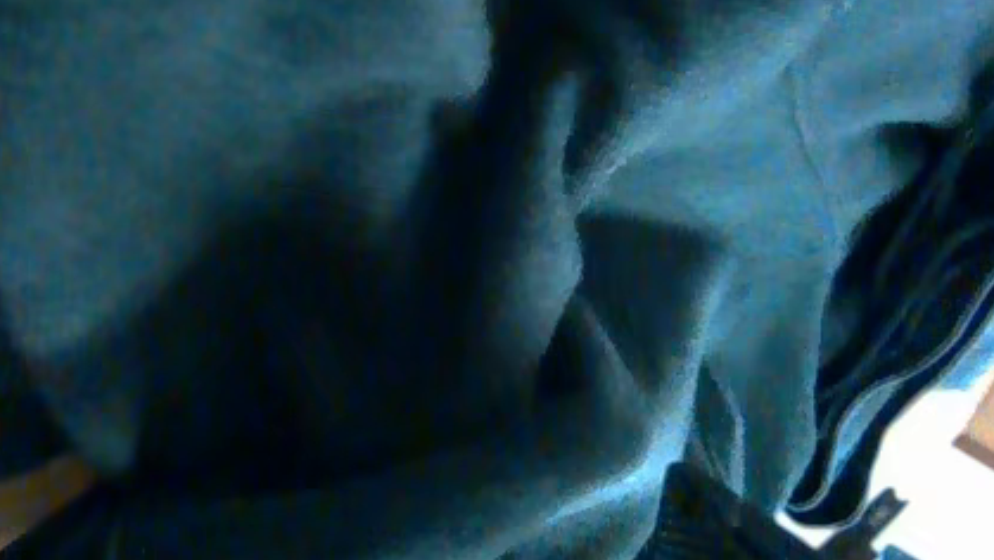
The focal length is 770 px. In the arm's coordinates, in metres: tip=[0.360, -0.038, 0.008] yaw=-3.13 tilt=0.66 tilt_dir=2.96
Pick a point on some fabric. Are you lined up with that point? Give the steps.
Fabric: pixel (470, 160)
Going straight down, the gripper lands at: (329, 425)
Error right in the image ~ 0.007 m
Error up in the image ~ 0.047 m
Image right, in the arm's axes = (cos(yaw), sin(yaw)) = (cos(-3.13), sin(-3.13)) = (-1.000, -0.012)
Image up, in the arm's axes = (-sin(yaw), cos(yaw)) = (0.012, -1.000)
Move = error right * image right + error up * image up = 0.007 * (-1.000, -0.012) + 0.047 * (0.012, -1.000) = (-0.006, -0.047) m
New position = tip + move = (0.360, -0.038) + (-0.006, -0.047) = (0.354, -0.085) m
Distance to move = sqrt((-0.006)**2 + (-0.047)**2) = 0.047 m
Lined up (within 0.02 m)? 0.047 >= 0.02, so no
